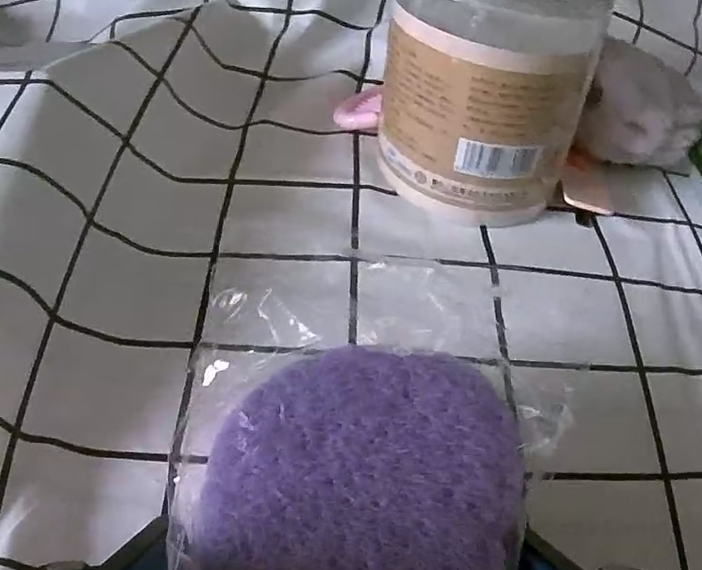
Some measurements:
1. What distance separates point <442, 222> from the camera?
Point <442, 222> sits about 25.5 cm away.
2. Given point <100, 345> and point <441, 502>, return the one closer to the camera.
It's point <441, 502>.
3. If I drew a straight line from point <255, 285> to point <100, 345>, how long would it be?
That's roughly 5.7 cm.
4. Can you see whether point <568, 545> or point <255, 285> is farther from the camera?
The farther one is point <255, 285>.
